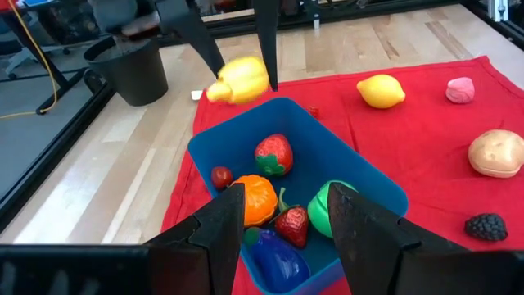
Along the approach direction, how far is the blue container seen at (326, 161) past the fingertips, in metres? 0.164
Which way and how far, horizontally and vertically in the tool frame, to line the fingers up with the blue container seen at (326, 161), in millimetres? right by 55, down by 51
